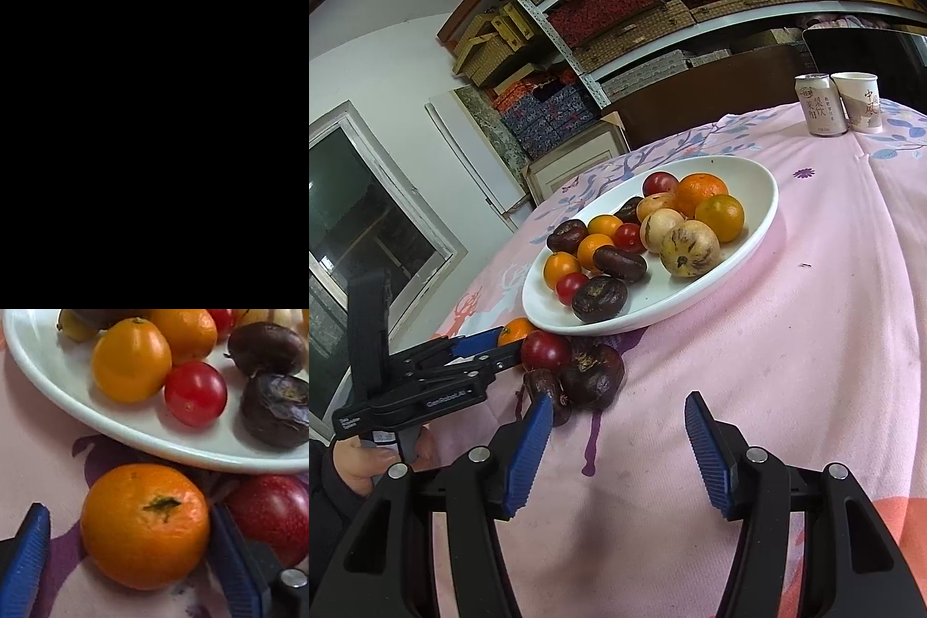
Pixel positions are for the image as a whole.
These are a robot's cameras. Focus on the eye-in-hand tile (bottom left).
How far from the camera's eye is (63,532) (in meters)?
0.136

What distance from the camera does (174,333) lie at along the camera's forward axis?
0.165 m

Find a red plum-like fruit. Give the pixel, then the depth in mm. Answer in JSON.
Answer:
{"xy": [274, 519], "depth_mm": 112}

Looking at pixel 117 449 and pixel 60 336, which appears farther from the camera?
pixel 60 336

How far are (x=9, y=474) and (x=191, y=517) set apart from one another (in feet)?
0.285

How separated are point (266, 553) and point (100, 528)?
0.166ft

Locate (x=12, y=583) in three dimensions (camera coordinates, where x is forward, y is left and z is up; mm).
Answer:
(82, 36, -32)

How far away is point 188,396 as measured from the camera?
0.146 metres

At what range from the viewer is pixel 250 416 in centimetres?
14.9

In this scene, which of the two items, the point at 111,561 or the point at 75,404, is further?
the point at 75,404

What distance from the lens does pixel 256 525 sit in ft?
0.370

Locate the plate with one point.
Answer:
(42,347)

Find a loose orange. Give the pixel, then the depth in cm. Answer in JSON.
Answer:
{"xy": [144, 525], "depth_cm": 10.4}

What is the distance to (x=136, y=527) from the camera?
4.10 inches

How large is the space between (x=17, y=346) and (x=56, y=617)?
11.9cm

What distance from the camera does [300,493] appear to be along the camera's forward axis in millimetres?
119

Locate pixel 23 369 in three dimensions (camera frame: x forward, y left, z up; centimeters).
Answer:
(13.9, 5.7, 4.0)

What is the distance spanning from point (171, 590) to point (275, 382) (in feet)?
0.333

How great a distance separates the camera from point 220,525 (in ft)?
0.353

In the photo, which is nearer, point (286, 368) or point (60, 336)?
point (286, 368)
